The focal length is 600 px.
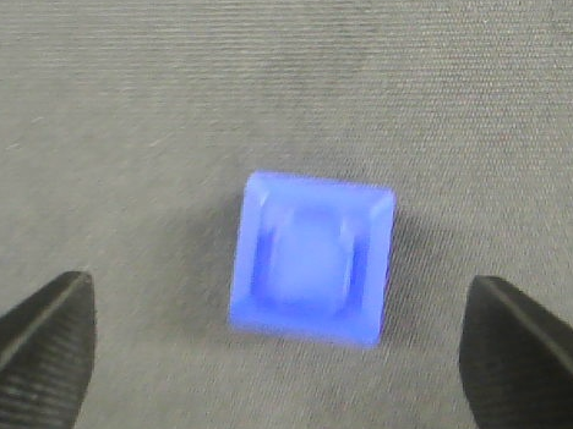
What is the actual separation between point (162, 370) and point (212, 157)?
9.2 centimetres

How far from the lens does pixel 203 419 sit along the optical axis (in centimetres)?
25.8

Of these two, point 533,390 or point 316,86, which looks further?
point 316,86

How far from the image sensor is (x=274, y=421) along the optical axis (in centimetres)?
25.7

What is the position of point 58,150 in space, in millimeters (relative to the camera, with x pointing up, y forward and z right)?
(28, 260, -98)

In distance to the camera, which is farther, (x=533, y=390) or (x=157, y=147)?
(x=157, y=147)

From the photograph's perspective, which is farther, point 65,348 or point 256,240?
point 256,240

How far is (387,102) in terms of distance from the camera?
0.254 m

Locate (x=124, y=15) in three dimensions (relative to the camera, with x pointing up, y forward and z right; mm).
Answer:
(87, 259, -71)

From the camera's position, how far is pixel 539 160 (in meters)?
0.251

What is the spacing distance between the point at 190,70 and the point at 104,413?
149mm

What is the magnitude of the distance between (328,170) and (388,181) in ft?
0.084

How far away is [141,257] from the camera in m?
0.259

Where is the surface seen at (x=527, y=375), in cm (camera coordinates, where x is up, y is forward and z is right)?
(-2.5, 9.8, 3.8)

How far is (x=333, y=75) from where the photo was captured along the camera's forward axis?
25.5cm

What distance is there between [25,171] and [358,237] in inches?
6.20

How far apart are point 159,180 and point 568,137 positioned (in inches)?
6.77

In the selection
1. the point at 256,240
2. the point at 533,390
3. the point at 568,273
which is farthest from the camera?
the point at 568,273

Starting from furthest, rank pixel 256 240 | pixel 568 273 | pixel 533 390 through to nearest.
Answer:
pixel 568 273 → pixel 256 240 → pixel 533 390

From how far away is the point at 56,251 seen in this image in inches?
10.26

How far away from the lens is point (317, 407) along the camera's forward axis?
0.256 meters

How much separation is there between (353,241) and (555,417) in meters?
0.094

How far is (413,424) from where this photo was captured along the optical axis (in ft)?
0.834
